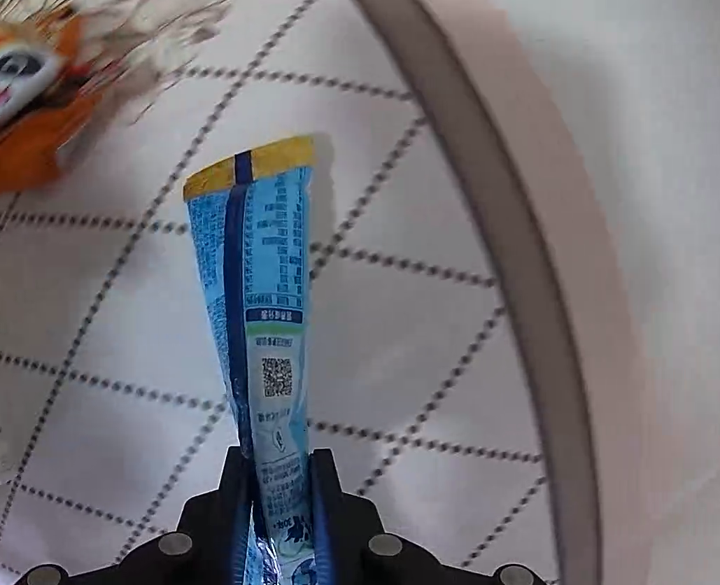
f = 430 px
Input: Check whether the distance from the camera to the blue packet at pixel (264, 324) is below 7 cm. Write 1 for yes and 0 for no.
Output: 0
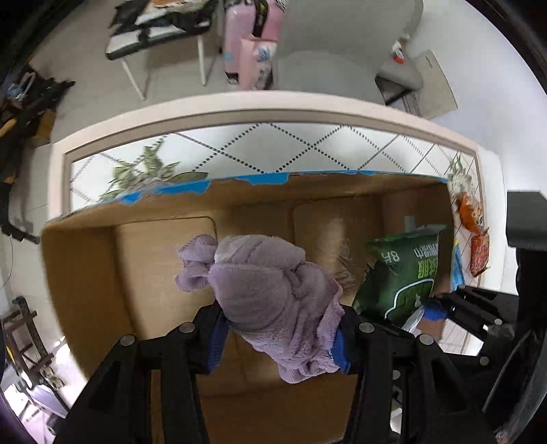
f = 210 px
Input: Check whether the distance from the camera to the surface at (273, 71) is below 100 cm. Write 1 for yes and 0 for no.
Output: 1
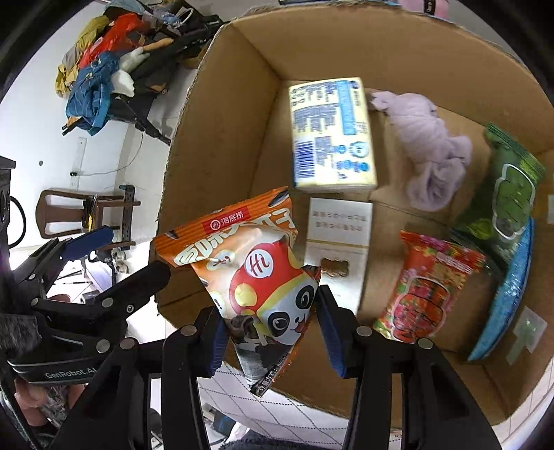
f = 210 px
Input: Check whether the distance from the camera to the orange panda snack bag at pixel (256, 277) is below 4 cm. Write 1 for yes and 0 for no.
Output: 0
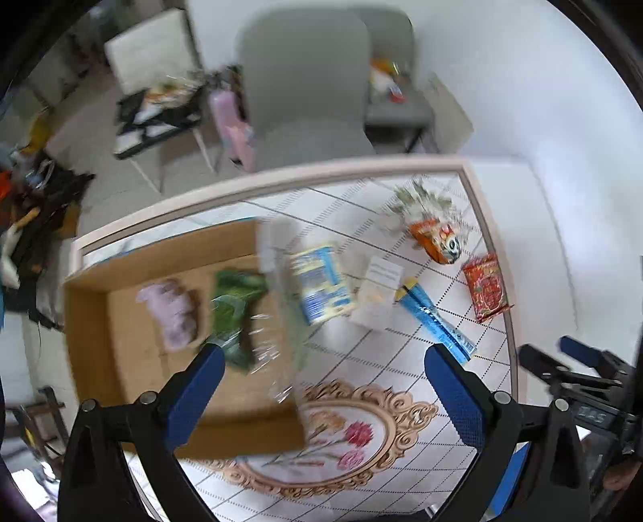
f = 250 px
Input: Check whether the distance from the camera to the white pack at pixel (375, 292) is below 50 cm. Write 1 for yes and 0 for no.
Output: 1
